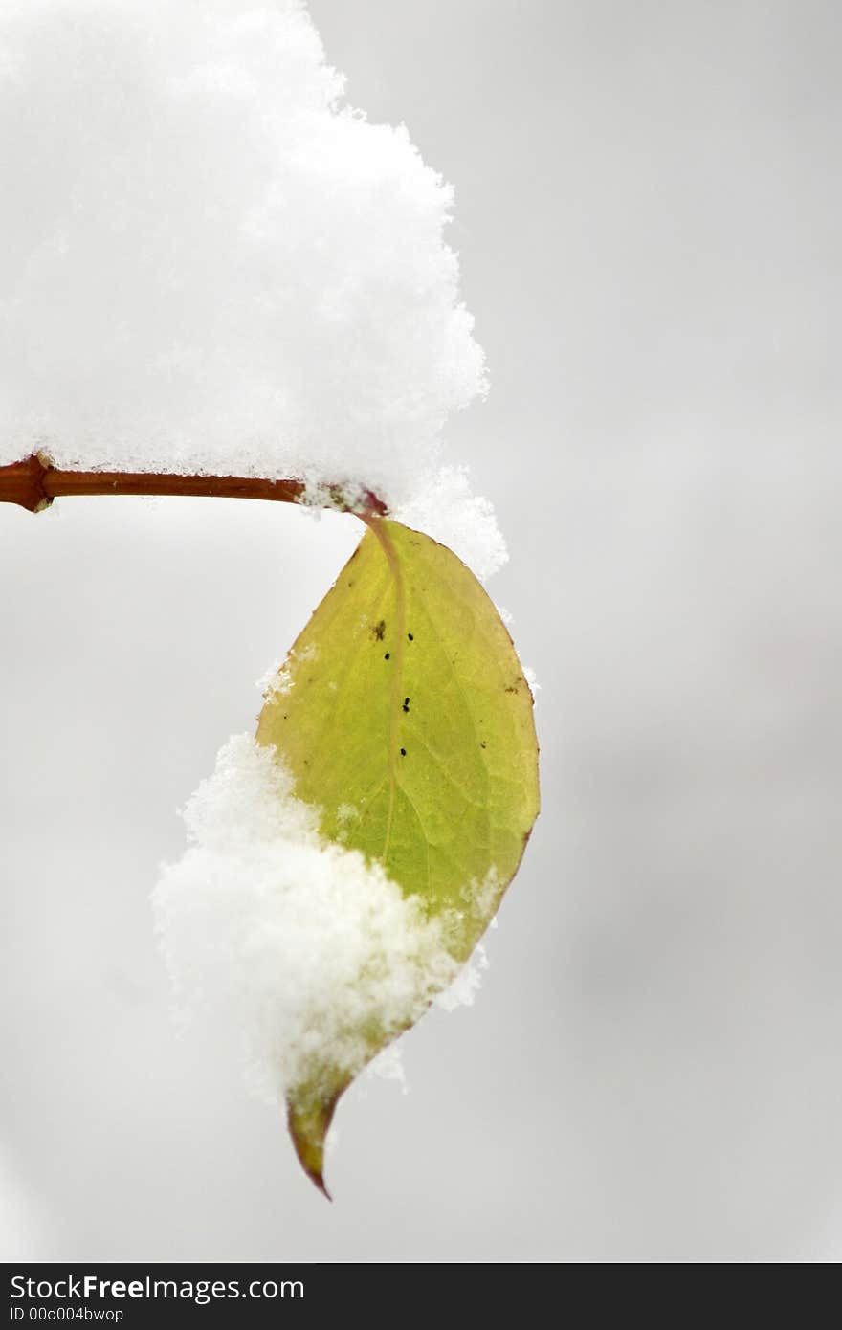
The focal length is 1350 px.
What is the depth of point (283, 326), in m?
0.104
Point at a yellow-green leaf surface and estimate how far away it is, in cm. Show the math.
Location: (406, 747)
Edge pixels: (321, 1184), (416, 535)
Span in the image = √((416 − 321)² + (1184 − 535)²) = 656 px
Real span ≈ 5.0 cm
Distance = focal length × real span ÷ span in the image = 1350 × 5.0 ÷ 656 = 10.3 cm
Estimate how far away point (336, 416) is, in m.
0.104
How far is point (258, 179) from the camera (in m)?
0.103
